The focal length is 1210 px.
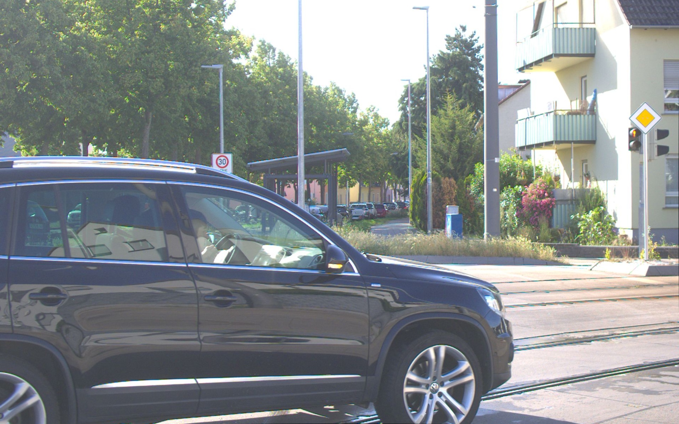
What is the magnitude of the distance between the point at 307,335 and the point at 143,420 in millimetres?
1031

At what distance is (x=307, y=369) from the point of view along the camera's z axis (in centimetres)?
672

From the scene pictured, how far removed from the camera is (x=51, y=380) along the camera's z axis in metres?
6.04

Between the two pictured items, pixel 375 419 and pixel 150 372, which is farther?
pixel 375 419

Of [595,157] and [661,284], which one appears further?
[595,157]

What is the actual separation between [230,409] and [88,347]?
2.89ft

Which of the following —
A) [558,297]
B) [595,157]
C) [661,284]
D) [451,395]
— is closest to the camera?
[451,395]

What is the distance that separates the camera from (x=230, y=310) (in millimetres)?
6501

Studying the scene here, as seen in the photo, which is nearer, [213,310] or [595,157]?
[213,310]

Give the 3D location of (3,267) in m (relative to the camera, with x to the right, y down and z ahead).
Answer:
(-1.68, 0.30, 6.08)

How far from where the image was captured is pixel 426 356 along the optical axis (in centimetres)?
706

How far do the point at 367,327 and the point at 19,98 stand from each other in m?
38.0

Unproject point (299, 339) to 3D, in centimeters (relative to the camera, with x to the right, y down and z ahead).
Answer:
(-21, 73, 674)

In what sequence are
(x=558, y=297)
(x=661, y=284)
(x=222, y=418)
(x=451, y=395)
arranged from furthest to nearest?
1. (x=661, y=284)
2. (x=558, y=297)
3. (x=451, y=395)
4. (x=222, y=418)

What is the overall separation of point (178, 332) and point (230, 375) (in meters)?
0.38

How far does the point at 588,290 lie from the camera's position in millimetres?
18078

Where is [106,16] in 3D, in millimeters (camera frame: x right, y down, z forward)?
(-9399, -7748, 49385)

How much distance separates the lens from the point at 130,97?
5047 cm

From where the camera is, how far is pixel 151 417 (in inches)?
249

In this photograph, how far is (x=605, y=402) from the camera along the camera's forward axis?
886 centimetres

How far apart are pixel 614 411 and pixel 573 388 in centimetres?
87

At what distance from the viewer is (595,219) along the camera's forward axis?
3509cm

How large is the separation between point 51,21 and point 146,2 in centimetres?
629
